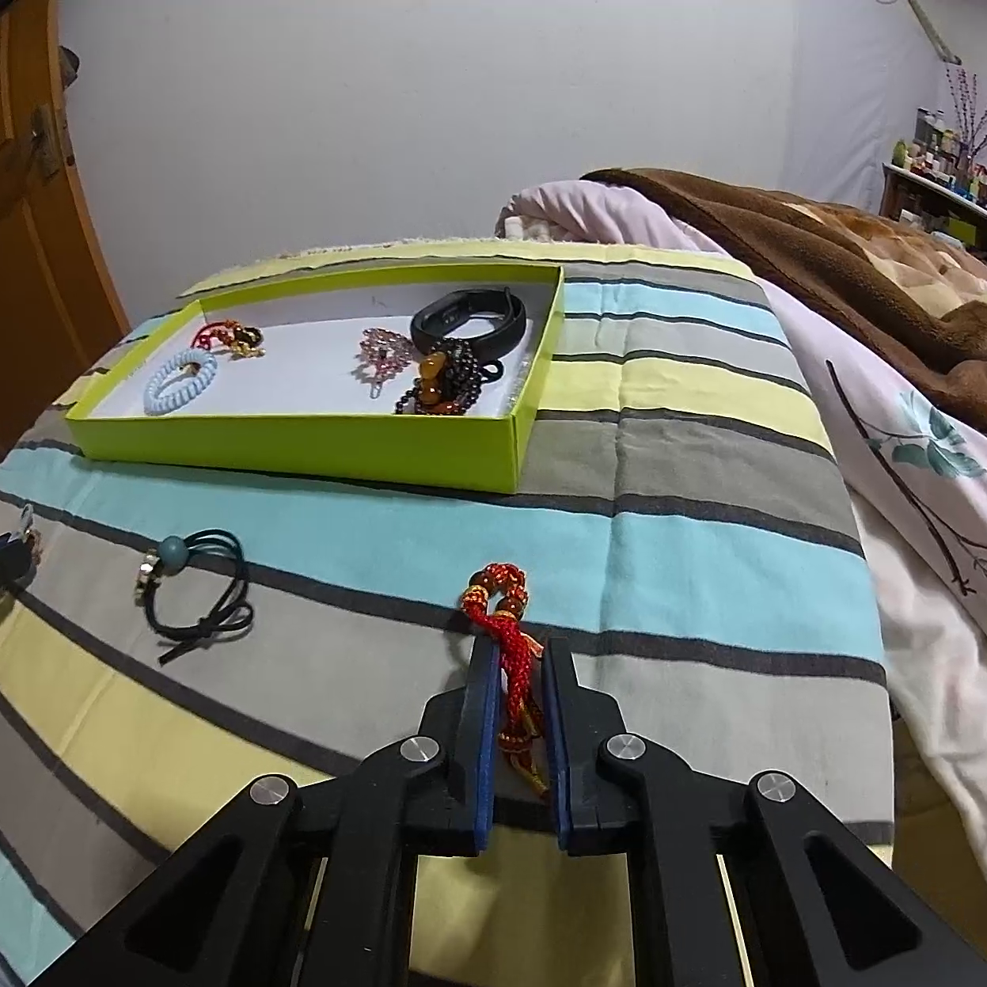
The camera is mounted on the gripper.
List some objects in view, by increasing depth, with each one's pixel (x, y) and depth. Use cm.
1. black cord bracelet: [232, 613]; 14.1 cm
2. lime green box: [108, 422]; 18.0 cm
3. dark beaded bracelet: [449, 381]; 19.4 cm
4. light blue coiled bracelet: [156, 403]; 22.8 cm
5. black fitness band: [430, 327]; 23.9 cm

